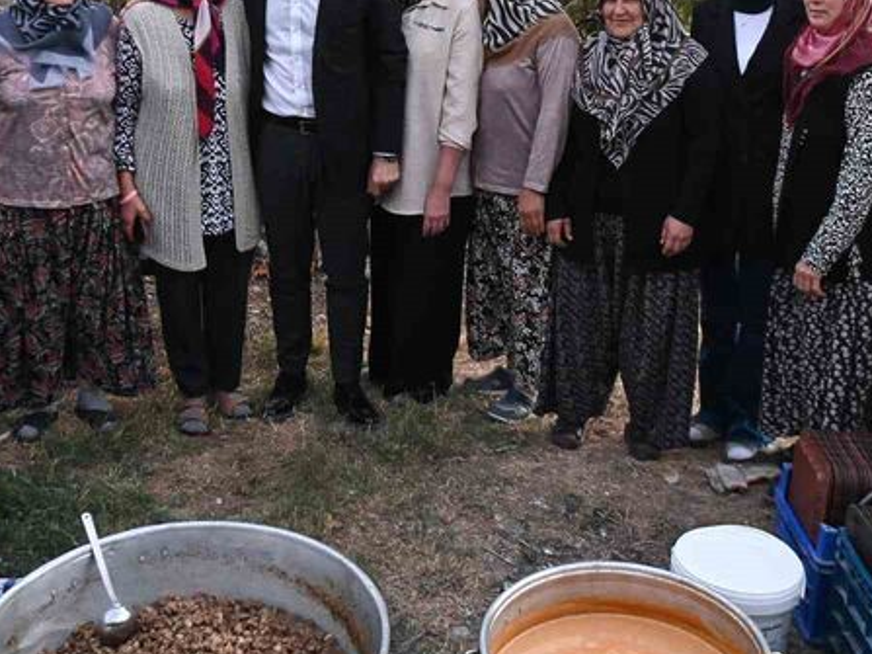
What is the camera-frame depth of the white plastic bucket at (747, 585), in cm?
226.0
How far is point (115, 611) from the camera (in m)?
2.016
